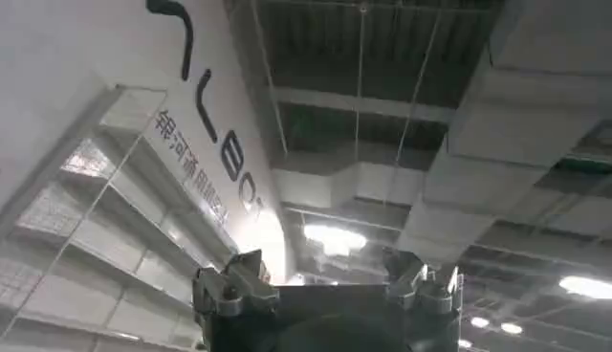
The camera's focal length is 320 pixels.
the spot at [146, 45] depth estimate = 210.3cm
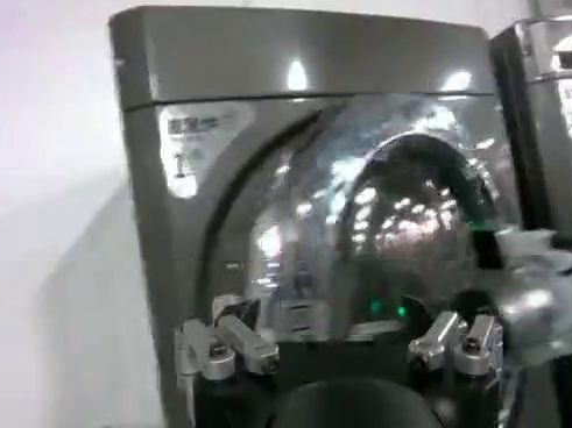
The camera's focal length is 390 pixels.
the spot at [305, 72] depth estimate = 56.5cm
